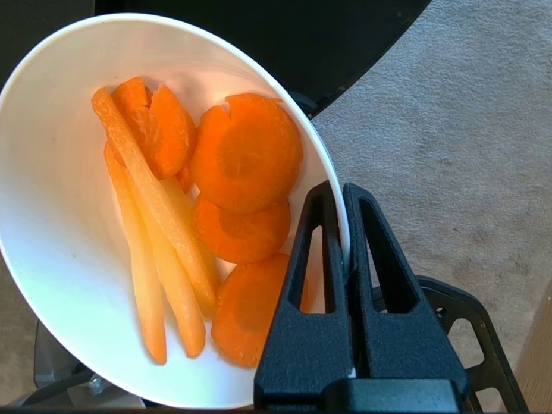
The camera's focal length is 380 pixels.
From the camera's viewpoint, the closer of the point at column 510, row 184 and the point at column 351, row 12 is the point at column 351, row 12.
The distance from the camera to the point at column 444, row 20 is 64.4 cm.
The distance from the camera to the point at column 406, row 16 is 26.5 cm.
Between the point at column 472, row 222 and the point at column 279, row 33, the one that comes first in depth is the point at column 279, row 33.
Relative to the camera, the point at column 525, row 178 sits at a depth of 67.9 cm.
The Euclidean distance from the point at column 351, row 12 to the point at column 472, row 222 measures 57.9 cm.
